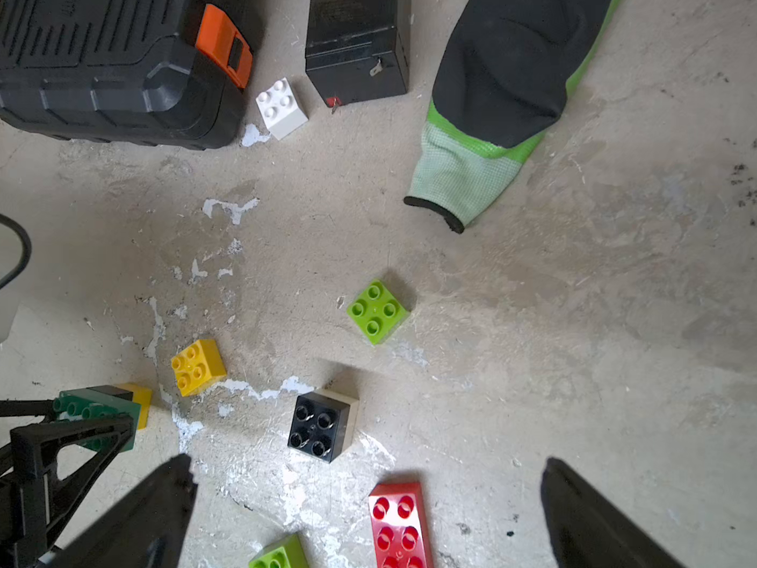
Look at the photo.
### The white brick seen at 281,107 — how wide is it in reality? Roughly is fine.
3 centimeters

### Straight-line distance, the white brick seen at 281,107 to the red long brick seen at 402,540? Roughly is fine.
31 centimeters

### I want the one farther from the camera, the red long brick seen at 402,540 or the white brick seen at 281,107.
the white brick

